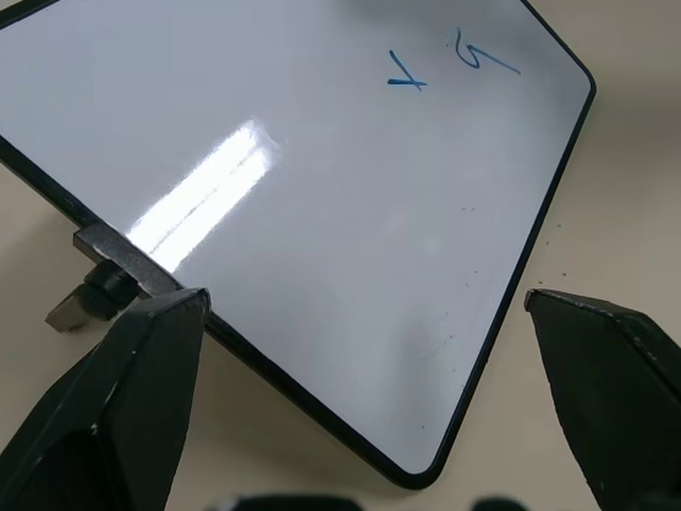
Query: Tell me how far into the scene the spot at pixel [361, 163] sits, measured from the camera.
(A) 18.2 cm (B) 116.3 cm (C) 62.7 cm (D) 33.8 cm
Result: A
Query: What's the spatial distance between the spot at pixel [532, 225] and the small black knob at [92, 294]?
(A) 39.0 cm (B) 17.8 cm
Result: B
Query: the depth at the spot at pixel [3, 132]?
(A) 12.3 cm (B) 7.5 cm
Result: A
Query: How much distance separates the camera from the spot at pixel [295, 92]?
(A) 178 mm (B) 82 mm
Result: A
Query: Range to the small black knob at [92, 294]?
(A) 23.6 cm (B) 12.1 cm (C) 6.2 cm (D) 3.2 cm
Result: B
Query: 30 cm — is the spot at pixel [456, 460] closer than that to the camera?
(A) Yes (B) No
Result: A
